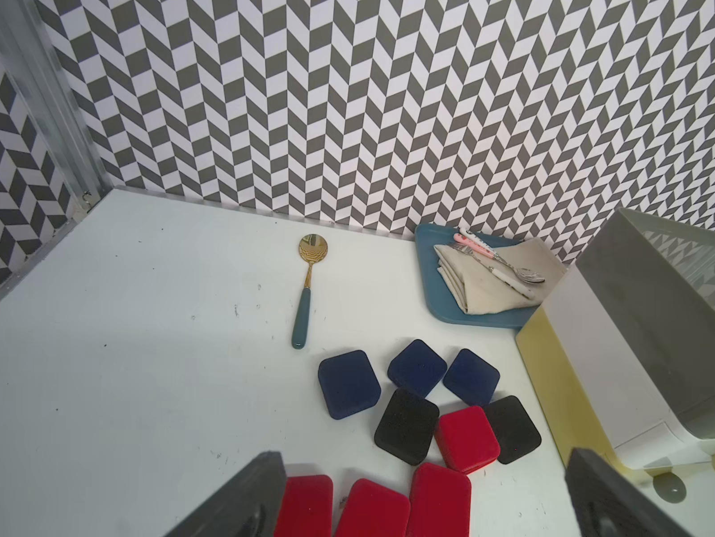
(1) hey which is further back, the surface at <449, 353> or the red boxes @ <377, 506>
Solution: the surface at <449, 353>
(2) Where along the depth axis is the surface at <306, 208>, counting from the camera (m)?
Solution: 0.527 m, roughly.
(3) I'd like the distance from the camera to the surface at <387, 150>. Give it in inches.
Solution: Looks like 18.0 in.
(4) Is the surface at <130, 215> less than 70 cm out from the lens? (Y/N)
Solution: Y
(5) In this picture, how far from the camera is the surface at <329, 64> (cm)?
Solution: 39.5 cm or so.
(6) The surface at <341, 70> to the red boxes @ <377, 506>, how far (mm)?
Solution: Looks like 447 mm.
